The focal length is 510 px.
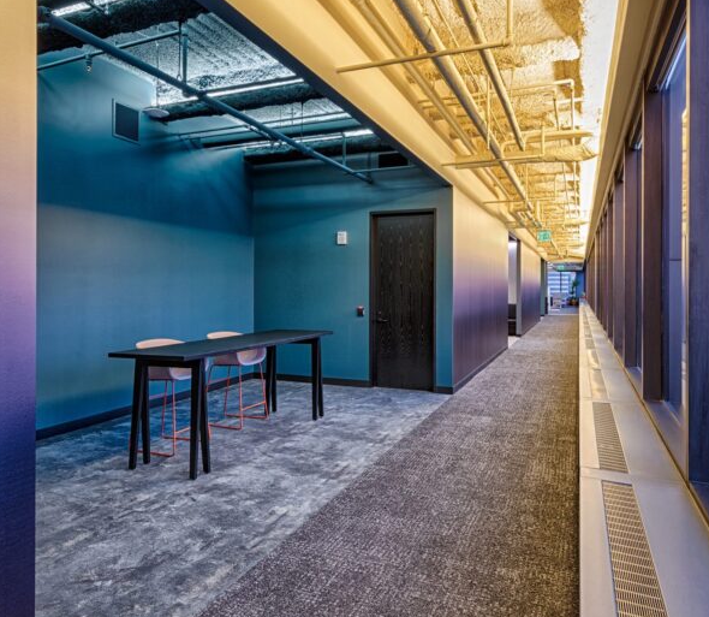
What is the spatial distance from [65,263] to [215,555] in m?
3.26

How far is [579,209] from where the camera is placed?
10028 millimetres

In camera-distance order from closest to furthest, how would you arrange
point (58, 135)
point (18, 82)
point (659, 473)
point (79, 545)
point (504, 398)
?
point (18, 82) < point (659, 473) < point (79, 545) < point (58, 135) < point (504, 398)

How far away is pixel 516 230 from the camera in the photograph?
12.3 m

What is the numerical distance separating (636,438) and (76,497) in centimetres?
326

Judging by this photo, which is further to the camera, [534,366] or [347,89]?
[534,366]

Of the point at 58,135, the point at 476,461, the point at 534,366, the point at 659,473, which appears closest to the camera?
the point at 659,473

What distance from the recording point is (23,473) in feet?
4.59

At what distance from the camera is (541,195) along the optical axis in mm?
9017

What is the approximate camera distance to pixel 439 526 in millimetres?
2684

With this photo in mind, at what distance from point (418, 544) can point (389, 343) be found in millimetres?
4324

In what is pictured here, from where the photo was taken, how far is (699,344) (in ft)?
5.89

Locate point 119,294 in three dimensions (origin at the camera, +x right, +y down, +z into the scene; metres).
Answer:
(-2.37, -0.15, 5.10)

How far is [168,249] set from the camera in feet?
18.9

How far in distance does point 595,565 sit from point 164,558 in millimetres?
1877

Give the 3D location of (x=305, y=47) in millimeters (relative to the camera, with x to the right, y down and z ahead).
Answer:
(-286, -1533, 2995)

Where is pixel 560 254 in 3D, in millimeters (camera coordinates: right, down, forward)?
(8550, -2243, 21200)

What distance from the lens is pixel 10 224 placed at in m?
1.36

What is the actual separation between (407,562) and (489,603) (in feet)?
1.40

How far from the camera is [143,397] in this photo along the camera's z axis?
3687 millimetres

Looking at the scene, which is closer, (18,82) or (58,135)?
(18,82)

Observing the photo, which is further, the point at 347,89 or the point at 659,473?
the point at 347,89

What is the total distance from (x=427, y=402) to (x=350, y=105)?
3495mm
